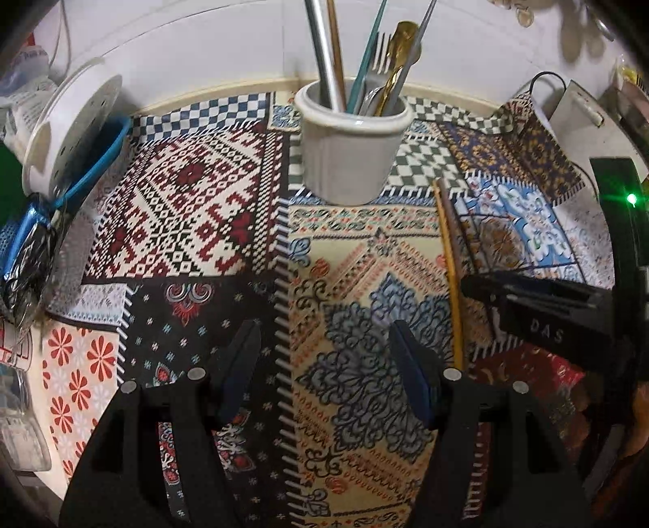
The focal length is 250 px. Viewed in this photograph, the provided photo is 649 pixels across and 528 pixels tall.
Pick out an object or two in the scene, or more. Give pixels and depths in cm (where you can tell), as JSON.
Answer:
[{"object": "brown stick", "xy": [447, 233], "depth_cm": 21.5}, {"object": "yellow stick", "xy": [450, 260], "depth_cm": 20.1}, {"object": "white cup", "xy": [349, 150], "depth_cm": 16.5}, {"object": "fork", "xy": [379, 49]}, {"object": "patchwork cloth", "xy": [183, 211], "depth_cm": 21.3}, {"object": "gold handle", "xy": [400, 53], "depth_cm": 14.7}]

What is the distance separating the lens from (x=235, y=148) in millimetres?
258

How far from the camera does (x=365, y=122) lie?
5.59 inches

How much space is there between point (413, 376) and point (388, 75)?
0.22m

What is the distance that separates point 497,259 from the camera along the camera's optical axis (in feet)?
0.67

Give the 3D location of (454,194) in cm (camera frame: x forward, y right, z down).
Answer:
(23.9, 14.2, -7.4)

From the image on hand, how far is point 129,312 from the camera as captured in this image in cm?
16.3

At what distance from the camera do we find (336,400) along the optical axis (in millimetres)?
148

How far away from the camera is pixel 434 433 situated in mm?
136

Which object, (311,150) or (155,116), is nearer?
(311,150)

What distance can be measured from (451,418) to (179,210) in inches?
10.21

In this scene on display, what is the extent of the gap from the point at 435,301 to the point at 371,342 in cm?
6.3

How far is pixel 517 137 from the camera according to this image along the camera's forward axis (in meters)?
0.29

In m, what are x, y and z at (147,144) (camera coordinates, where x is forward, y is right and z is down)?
(0.267, -0.259, -0.172)

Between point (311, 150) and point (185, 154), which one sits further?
point (185, 154)

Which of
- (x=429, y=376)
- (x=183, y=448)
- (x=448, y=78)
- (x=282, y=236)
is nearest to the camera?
(x=183, y=448)

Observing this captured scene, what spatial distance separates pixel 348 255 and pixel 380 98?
0.456ft

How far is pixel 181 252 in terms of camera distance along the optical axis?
7.56 inches
